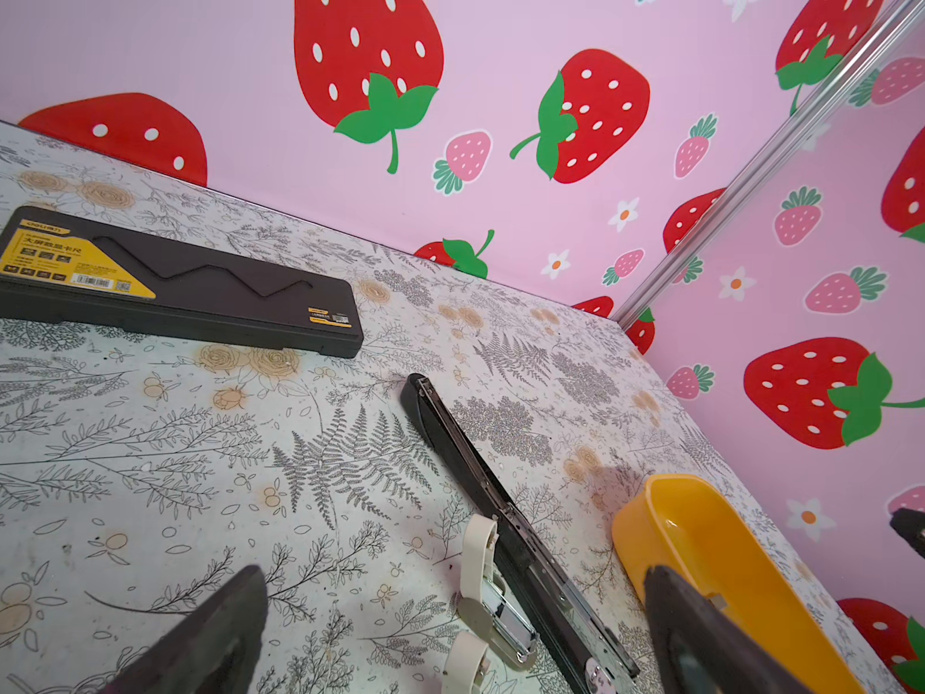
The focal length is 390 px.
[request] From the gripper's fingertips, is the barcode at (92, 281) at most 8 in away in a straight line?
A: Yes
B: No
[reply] B
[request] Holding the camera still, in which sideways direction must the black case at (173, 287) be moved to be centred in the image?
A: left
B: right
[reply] B
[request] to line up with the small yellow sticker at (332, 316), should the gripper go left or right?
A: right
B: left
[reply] B
